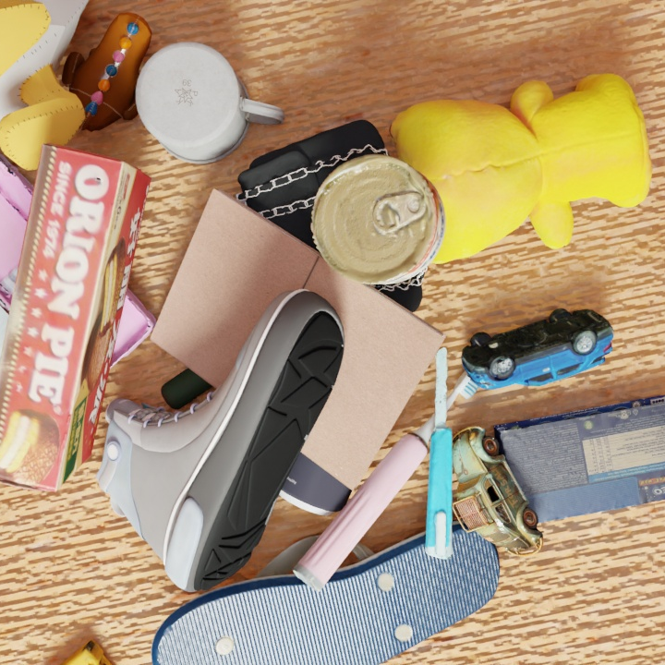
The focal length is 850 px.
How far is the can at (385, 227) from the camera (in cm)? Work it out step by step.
Edge pixels: (311, 219), (444, 219)
True size ≈ 9.0 cm
Size in the image = 444 − 311 = 133 px
Distance from the camera = focal length × true size / size in the image = 850 × 9.0 / 133 = 57.5 cm
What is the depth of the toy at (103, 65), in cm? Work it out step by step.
Edge pixels: (120, 13), (98, 130)
True size ≈ 9.2 cm
Size in the image = √((120 − 98)² + (130 − 13)²) = 119 px
Distance from the camera = focal length × true size / size in the image = 850 × 9.2 / 119 = 65.7 cm
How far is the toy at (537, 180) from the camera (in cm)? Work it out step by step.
Edge pixels: (396, 155), (640, 107)
True size ≈ 19.2 cm
Size in the image = √((640 − 396)² + (155 − 107)²) = 249 px
Distance from the camera = focal length × true size / size in the image = 850 × 19.2 / 249 = 65.5 cm
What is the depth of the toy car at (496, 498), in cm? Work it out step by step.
Edge pixels: (459, 432), (524, 554)
True size ≈ 11.1 cm
Size in the image = √((524 − 459)² + (554 − 432)²) = 138 px
Distance from the camera = focal length × true size / size in the image = 850 × 11.1 / 138 = 68.4 cm
